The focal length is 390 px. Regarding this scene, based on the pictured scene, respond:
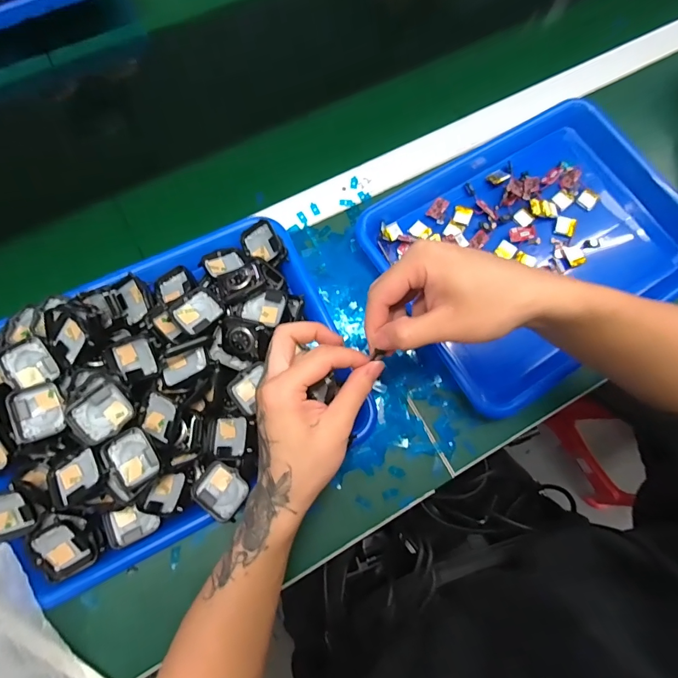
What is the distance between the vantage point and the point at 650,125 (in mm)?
508

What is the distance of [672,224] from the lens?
0.440m

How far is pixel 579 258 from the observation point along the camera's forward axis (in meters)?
0.427

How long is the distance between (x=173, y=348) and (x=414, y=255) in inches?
8.28

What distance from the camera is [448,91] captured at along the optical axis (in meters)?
1.423

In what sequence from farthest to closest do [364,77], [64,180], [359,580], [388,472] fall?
[364,77] → [64,180] → [359,580] → [388,472]

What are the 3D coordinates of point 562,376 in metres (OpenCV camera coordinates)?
(0.211, 0.036, 0.376)

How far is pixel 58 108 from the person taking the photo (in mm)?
788

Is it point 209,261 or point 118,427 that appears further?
point 209,261

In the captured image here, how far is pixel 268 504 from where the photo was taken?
0.891 ft

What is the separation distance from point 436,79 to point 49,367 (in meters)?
1.560

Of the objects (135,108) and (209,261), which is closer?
(209,261)

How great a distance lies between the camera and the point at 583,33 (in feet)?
3.571

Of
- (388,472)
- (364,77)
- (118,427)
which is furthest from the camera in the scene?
(364,77)

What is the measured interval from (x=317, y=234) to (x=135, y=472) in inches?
11.35

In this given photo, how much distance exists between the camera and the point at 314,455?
0.269 metres

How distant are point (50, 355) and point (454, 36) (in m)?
1.518

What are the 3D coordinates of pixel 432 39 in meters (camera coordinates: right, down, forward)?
(0.316, -1.011, 1.324)

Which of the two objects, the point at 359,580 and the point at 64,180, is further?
the point at 64,180

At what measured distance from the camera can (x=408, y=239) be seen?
1.383 feet

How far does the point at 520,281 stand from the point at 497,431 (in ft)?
0.680

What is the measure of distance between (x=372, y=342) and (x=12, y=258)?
506 millimetres

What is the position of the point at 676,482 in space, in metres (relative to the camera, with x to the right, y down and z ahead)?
(0.260, 0.111, 0.309)
